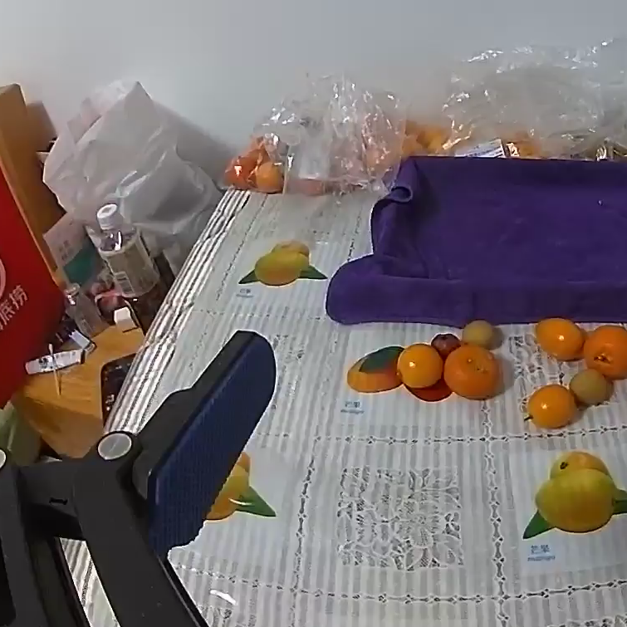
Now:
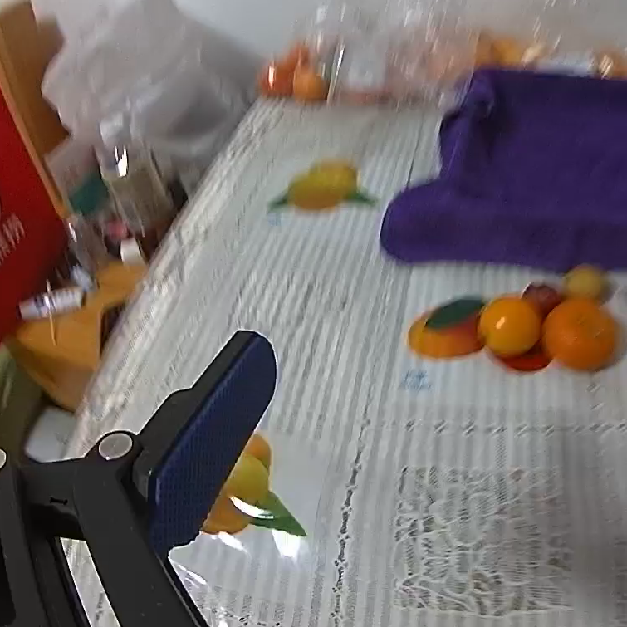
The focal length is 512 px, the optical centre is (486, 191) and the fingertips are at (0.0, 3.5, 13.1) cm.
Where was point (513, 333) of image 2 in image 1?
[421, 371]
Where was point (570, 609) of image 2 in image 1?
[462, 567]
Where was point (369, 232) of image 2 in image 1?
[319, 299]
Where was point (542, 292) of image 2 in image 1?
[445, 341]
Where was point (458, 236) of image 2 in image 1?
[384, 301]
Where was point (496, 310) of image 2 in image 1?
[408, 354]
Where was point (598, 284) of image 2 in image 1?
[488, 334]
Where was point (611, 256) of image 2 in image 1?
[504, 311]
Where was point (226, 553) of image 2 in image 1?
[219, 532]
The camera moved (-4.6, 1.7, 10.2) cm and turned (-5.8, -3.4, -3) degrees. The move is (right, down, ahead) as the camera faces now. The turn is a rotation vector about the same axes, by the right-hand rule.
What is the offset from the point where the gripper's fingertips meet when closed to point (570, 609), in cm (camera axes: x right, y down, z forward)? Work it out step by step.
In image 1: (462, 567)
Lens distortion: too large to triangulate
Depth by eye ≈ 16.3 cm
Right of the camera ≈ 3.6 cm
Down from the camera ≈ 17.9 cm
Offset = (right, down, depth) − fingertips = (3.6, 17.9, 16.3) − (0.0, 3.5, 13.1) = (3.6, 14.4, 3.2) cm
Between the fingers? no
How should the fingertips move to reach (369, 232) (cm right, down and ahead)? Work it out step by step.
In image 1: (319, 299)
Lens distortion: too large to triangulate
Depth by eye ≈ 35.1 cm
Right of the camera = (x − centre x) × depth / focal length = (369 − 486) × 35.1 / 512 = -8.0 cm
Down from the camera = (y − centre y) × depth / focal length = (232 − 191) × 35.1 / 512 = 2.8 cm
Offset = (right, down, depth) − fingertips = (-8.0, 2.8, 35.1) − (0.0, 3.5, 13.1) = (-8.0, -0.7, 22.0) cm
Between the fingers? no
